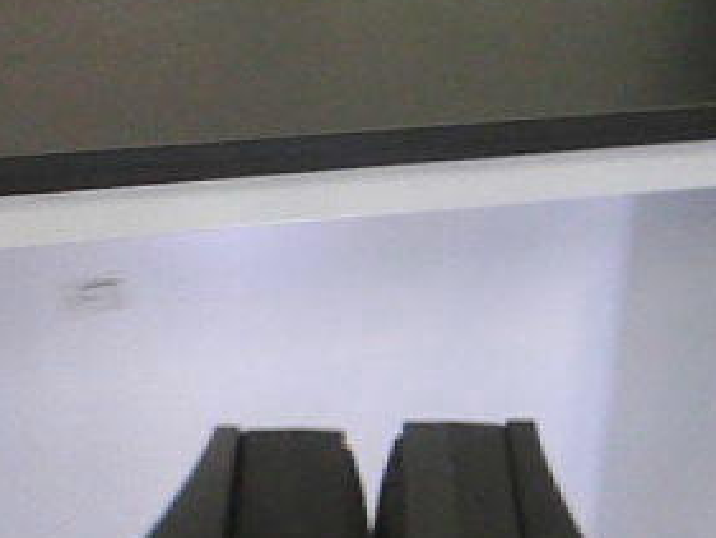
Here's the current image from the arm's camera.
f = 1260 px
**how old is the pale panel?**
can't tell from the photo

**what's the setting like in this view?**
it's a close view of a plain, pale surface with a white edge and a dark strip along the top.

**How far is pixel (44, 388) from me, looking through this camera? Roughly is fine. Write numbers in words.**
one hundred fifteen centimetres

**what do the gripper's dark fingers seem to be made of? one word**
plastic

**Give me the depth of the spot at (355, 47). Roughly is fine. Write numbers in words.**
eighty-five centimetres

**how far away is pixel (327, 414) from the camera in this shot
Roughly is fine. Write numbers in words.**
one hundred twenty-five centimetres

